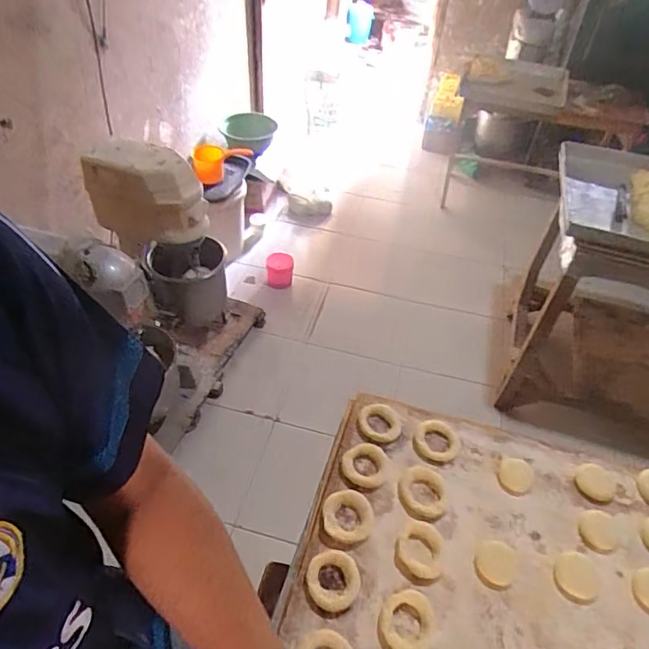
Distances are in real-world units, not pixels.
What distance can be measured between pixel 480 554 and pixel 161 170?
4.071 ft

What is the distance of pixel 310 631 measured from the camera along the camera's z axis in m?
0.57

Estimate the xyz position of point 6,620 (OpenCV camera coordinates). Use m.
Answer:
(-0.159, 0.148, 0.258)

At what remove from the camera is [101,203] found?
1580 mm

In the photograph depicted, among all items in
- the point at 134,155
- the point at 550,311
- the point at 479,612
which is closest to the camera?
the point at 479,612

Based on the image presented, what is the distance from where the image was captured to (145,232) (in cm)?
160.3

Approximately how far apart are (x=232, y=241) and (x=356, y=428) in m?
1.85

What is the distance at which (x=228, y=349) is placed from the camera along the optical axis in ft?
6.56

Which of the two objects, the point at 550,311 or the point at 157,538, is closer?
the point at 157,538

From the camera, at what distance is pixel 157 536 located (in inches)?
16.90

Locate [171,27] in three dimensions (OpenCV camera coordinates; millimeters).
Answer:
(-559, -1084, 1881)

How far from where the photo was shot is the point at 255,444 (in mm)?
1841

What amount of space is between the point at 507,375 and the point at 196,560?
1.70 m

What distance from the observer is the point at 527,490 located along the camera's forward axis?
2.305 feet

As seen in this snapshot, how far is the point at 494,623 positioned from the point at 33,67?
1.65 meters

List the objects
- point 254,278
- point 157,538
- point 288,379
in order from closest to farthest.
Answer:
point 157,538 → point 288,379 → point 254,278

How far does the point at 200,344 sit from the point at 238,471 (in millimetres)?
477

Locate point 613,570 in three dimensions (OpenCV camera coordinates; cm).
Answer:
(35.4, 30.2, 63.2)

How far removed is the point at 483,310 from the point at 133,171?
158.4cm

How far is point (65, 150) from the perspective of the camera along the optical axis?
4.934 feet

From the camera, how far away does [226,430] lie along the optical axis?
1.86 metres

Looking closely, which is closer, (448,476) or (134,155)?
(448,476)

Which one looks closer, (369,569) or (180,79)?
(369,569)
